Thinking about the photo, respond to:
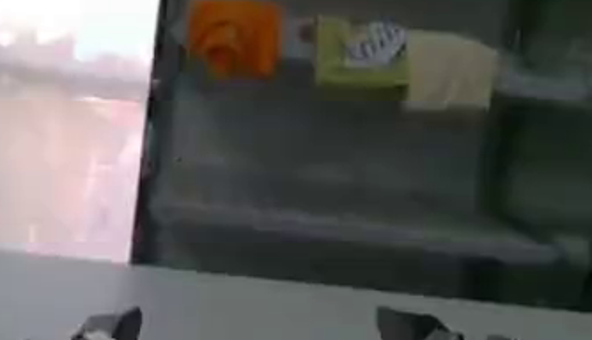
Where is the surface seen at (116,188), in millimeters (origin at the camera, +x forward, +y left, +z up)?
(1774, 563, -58)

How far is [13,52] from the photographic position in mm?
1678

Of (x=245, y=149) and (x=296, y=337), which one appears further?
(x=245, y=149)

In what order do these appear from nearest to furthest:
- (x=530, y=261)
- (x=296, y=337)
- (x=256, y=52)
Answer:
1. (x=296, y=337)
2. (x=256, y=52)
3. (x=530, y=261)

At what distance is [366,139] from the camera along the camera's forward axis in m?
1.661

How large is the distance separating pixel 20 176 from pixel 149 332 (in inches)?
56.13

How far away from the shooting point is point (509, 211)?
65.84 inches

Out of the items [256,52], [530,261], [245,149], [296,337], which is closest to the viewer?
[296,337]

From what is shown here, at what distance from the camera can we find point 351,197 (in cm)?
152.5

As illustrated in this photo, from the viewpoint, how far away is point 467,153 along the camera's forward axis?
1.716 m

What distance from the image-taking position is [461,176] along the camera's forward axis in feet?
5.664

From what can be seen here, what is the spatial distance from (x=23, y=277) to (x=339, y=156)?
1.159 meters

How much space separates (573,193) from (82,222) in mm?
1443

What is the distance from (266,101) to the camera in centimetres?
159.6

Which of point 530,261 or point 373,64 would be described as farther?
point 530,261

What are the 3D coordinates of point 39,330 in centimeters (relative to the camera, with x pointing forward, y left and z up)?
(48.1, 22.1, -13.9)

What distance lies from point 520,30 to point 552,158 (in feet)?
1.179

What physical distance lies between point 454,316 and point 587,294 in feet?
2.443

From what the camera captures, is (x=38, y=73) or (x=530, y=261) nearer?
(x=530, y=261)

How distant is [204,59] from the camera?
1.188 meters

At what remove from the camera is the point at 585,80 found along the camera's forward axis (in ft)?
4.545

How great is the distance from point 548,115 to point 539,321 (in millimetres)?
1036

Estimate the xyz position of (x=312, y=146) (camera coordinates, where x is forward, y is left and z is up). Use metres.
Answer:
(1.641, -0.041, 0.066)
